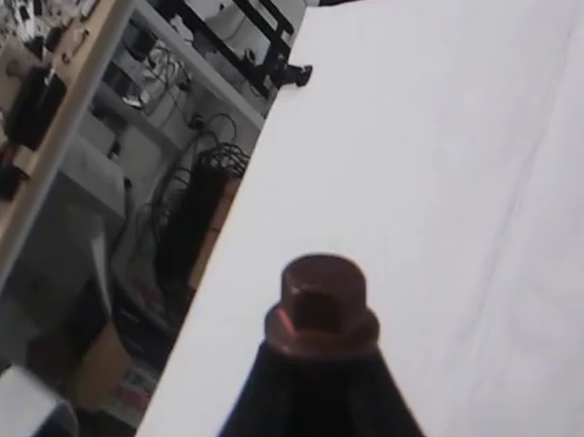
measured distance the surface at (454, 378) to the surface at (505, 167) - 0.158 metres
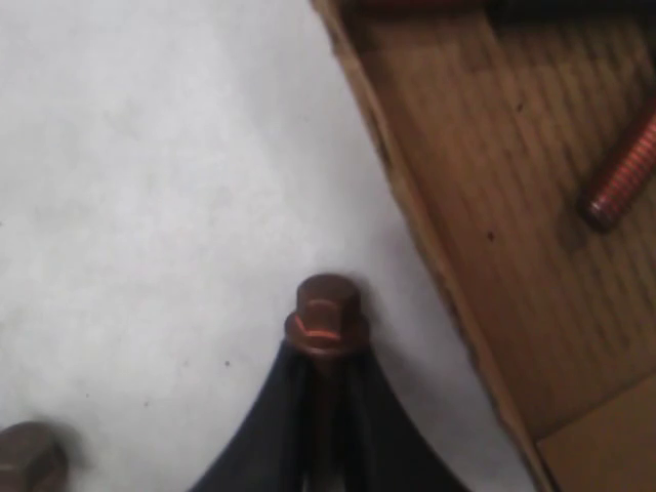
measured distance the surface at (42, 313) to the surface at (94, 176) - 0.037 metres
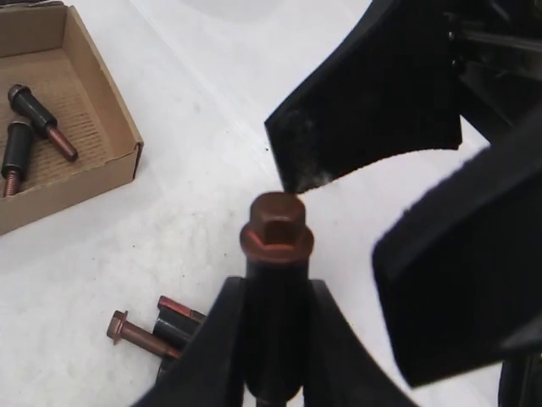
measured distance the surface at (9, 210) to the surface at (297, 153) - 0.228 metres
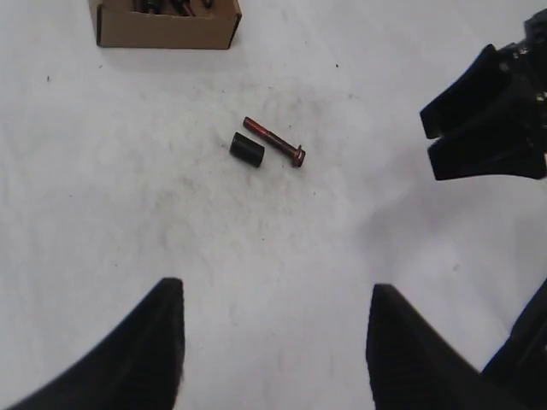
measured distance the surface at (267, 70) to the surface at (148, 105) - 0.134 metres
